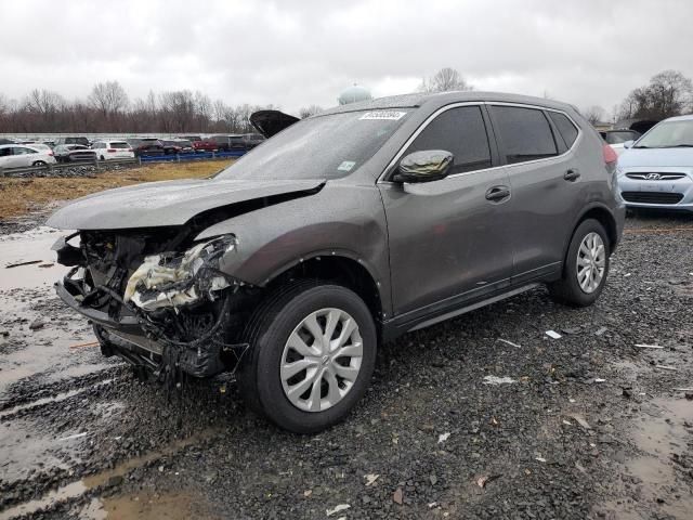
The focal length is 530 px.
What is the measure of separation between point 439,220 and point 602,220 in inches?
92.4

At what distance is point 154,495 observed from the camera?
97.0 inches

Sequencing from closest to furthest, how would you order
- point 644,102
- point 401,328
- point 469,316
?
point 401,328 < point 469,316 < point 644,102

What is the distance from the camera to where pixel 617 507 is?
2.28 m

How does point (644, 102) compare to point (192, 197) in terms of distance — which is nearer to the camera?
point (192, 197)

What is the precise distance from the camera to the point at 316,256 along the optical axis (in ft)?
9.09

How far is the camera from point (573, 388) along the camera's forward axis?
3.34 meters

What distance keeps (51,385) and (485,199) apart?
3226 mm

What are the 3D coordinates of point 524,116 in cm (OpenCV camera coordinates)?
(141, -114, 421)

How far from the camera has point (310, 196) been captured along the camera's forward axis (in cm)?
287

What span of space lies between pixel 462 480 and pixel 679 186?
778cm

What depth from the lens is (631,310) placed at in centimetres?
473

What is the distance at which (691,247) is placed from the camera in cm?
711

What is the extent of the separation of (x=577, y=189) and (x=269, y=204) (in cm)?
284

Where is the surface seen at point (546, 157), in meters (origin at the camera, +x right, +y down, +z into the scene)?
(1.59, -0.82, 4.23)

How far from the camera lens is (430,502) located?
2346mm

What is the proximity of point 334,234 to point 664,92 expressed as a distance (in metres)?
90.5

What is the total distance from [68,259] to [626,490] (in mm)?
3375

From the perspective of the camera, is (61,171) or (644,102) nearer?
(61,171)

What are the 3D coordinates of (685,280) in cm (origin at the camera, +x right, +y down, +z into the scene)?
(359, 21, 562)

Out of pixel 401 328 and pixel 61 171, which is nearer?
pixel 401 328

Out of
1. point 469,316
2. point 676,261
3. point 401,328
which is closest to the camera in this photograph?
point 401,328

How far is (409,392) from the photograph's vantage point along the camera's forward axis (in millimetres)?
3354
